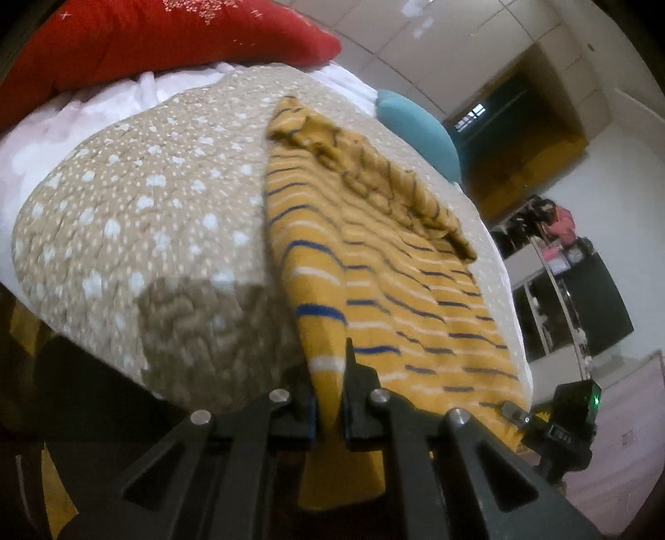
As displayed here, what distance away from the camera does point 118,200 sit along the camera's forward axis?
5.02 inches

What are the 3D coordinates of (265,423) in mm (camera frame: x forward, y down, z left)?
(69, 45, 20)

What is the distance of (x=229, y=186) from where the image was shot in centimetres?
20.2

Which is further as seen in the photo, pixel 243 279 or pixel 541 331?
pixel 541 331

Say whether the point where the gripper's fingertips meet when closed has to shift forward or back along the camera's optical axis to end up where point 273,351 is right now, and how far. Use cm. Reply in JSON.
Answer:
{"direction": "forward", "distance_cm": 2.9}

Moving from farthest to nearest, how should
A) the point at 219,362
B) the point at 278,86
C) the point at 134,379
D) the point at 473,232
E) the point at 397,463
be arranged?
the point at 473,232 → the point at 278,86 → the point at 219,362 → the point at 134,379 → the point at 397,463

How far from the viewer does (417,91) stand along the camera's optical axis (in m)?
1.680

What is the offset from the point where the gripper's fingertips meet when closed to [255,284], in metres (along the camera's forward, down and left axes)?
(0.040, -0.031, 0.049)

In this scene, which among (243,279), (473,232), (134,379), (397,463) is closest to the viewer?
(397,463)

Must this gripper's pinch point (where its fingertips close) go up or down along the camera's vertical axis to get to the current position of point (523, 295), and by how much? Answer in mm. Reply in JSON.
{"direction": "down", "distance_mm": 88}

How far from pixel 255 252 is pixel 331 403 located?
12.6cm

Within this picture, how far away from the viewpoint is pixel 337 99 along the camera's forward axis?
0.528 m

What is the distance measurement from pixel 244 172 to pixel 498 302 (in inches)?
22.85

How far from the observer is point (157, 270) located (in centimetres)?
13.2

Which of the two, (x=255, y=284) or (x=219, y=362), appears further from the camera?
(x=255, y=284)

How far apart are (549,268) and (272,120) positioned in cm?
200.2

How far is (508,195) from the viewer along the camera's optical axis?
224.6 cm

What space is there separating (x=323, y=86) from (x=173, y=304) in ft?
2.103

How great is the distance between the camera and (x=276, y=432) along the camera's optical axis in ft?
0.226

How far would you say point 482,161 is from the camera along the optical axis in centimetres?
275.8

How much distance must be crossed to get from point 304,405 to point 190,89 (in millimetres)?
382

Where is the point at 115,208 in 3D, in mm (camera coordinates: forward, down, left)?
(125, -47, 144)

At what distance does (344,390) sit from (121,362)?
12.2cm

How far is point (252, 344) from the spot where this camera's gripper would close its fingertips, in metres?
0.054

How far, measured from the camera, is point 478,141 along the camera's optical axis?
2.664m

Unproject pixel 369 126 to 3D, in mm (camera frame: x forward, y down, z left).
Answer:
(574, -394, -106)

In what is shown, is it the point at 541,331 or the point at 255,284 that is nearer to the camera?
the point at 255,284
